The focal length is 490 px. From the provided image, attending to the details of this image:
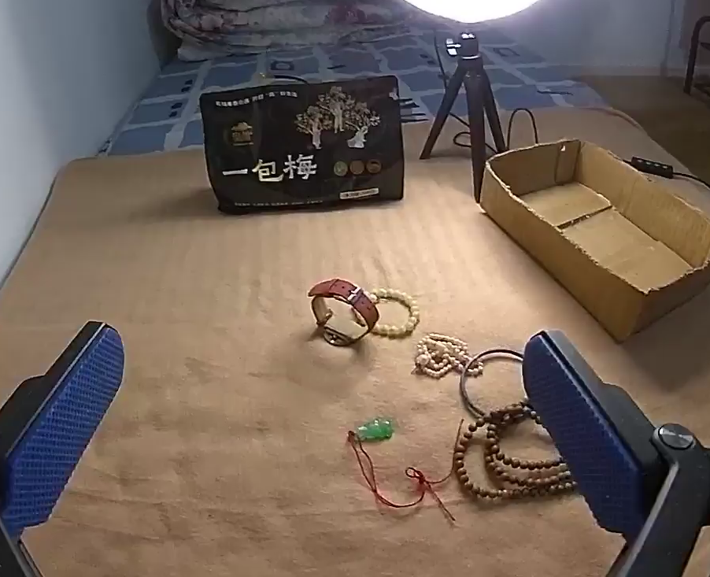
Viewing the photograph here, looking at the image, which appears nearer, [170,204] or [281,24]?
[170,204]

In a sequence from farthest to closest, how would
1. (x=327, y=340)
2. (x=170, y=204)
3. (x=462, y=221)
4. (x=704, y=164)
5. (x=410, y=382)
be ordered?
(x=704, y=164)
(x=170, y=204)
(x=462, y=221)
(x=327, y=340)
(x=410, y=382)

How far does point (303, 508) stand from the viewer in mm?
316

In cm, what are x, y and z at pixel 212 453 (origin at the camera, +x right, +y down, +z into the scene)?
(-10.4, 13.0, 34.7)

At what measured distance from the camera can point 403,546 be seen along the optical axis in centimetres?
29.3

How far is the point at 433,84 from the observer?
94.0 centimetres

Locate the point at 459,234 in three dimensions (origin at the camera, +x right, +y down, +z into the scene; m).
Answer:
(0.118, -0.059, 0.538)

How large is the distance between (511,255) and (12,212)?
624 millimetres

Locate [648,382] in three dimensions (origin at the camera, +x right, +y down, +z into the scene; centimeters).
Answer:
(25.5, 9.4, 36.6)

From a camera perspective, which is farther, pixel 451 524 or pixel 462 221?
pixel 462 221

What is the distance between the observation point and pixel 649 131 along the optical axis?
1.462 m

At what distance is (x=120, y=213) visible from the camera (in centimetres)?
58.9

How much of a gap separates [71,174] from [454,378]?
2.082 feet

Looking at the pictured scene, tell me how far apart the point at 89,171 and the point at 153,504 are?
56.0 cm

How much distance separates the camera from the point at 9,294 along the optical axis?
0.463m

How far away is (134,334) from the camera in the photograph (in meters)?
0.434

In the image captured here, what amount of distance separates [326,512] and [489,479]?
11.6cm

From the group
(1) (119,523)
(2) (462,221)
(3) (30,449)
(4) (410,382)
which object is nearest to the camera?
(3) (30,449)

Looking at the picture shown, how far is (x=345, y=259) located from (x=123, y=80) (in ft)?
2.480

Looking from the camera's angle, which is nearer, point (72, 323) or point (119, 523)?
point (119, 523)

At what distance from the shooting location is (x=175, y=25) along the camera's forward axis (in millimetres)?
1067

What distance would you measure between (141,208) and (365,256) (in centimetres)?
31.2

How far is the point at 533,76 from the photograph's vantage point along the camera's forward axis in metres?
0.966
